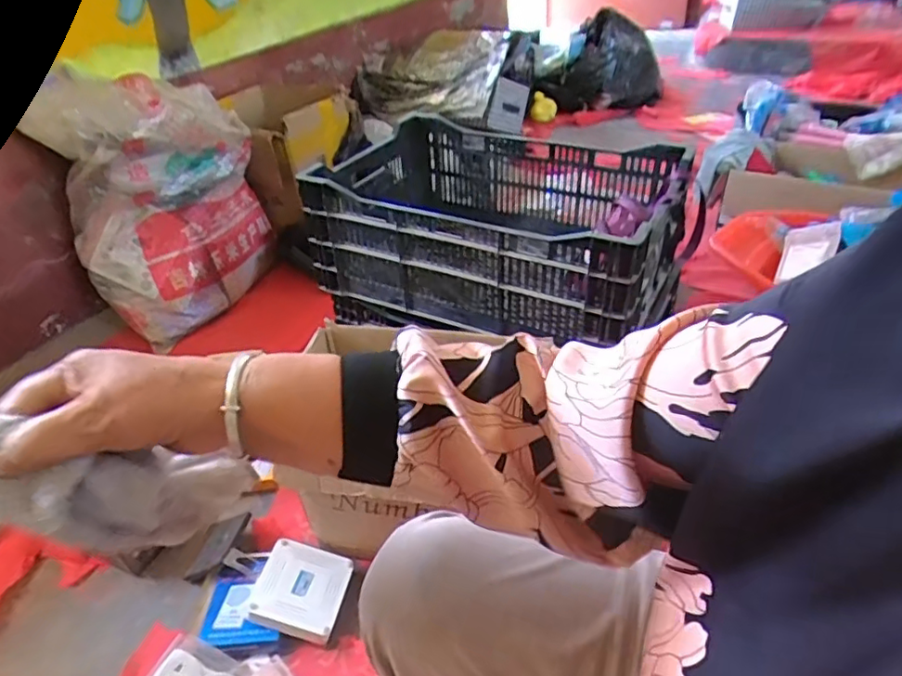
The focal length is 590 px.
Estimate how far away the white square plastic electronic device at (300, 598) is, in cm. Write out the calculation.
Opposite edges: (314, 547), (285, 634)
True size ≈ 13.8 cm
Size in pixels = √((314 − 285)² + (634 − 547)²) = 92 px
Depth = focal length × true size ÷ size in pixels = 590 × 13.8 ÷ 92 = 88.5 cm
